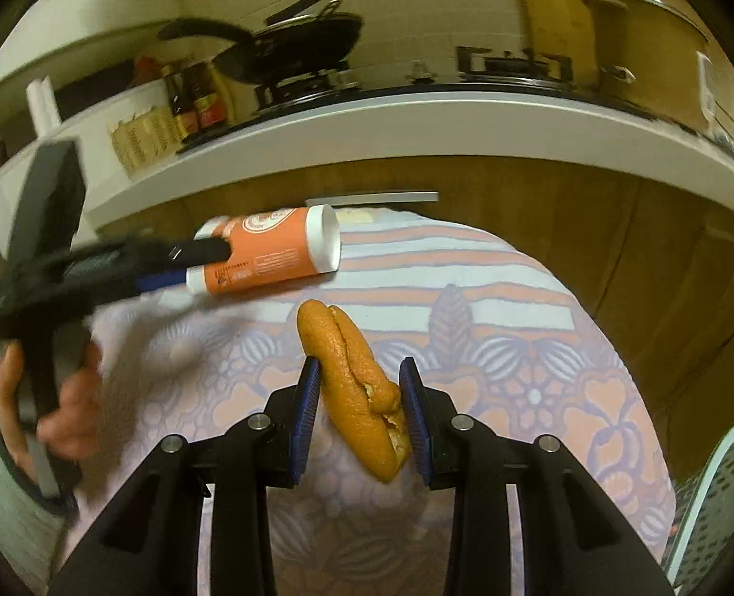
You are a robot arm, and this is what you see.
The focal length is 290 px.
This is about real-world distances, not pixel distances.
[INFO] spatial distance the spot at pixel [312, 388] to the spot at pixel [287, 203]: 279 mm
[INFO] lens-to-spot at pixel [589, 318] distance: 159 mm
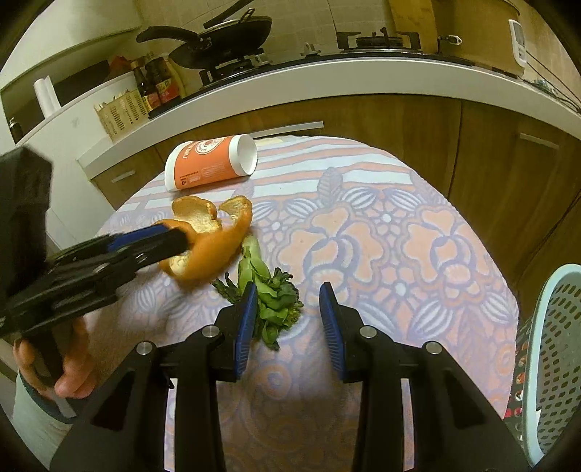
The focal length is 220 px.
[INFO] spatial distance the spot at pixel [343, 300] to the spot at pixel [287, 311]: 37 mm
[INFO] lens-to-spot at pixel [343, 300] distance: 138 mm
